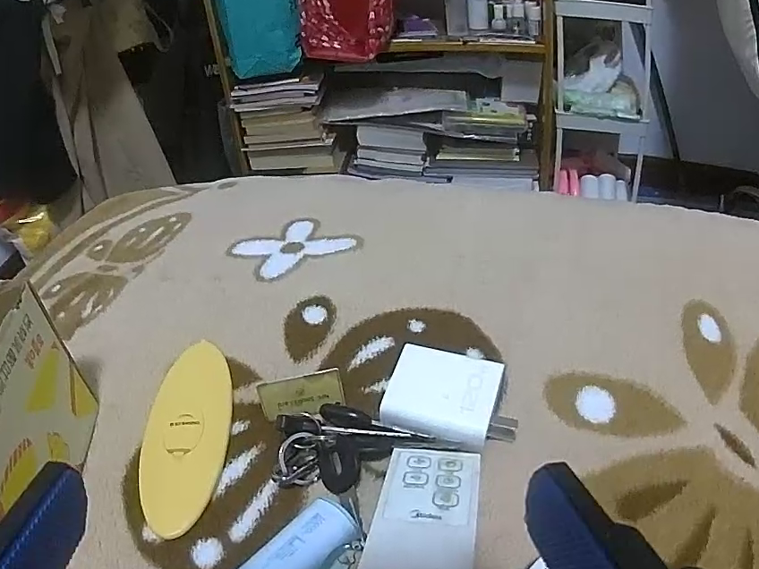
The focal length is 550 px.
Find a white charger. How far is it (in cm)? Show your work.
Pixel: (445, 392)
Edge pixels: (389, 379), (497, 409)
Size in the image = √((497 - 389)² + (409 - 379)²) = 112 px
True size ≈ 6.4 cm
Distance = focal length · true size / size in the image = 550 · 6.4 / 112 = 31.4 cm
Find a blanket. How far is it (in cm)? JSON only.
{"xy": [712, 524], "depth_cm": 22.1}
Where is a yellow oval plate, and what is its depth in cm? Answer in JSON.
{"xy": [185, 437], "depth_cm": 31.7}
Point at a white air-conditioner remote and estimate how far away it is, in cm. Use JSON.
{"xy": [421, 535], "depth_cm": 22.7}
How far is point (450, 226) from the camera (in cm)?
46.2
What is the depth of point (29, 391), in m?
0.269
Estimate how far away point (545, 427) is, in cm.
29.4
